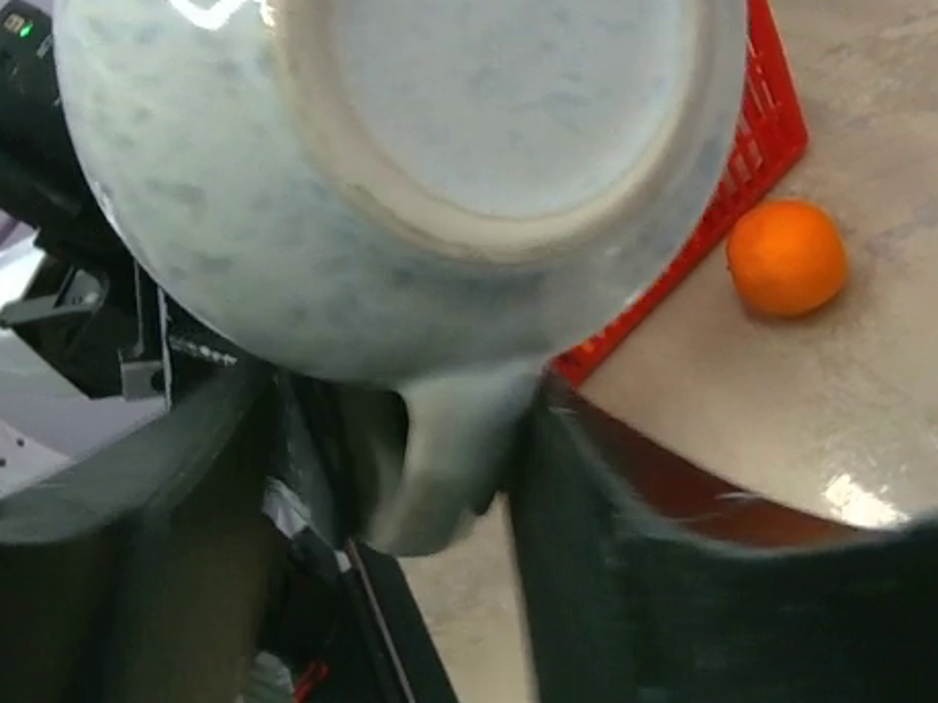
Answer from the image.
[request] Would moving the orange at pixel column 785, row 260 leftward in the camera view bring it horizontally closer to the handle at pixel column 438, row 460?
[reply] yes
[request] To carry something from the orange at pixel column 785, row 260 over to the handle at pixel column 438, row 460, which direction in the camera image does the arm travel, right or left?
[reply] left
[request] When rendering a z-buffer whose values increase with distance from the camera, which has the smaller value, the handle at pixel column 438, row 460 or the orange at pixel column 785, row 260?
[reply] the handle
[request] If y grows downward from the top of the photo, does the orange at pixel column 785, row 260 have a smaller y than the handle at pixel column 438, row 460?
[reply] yes
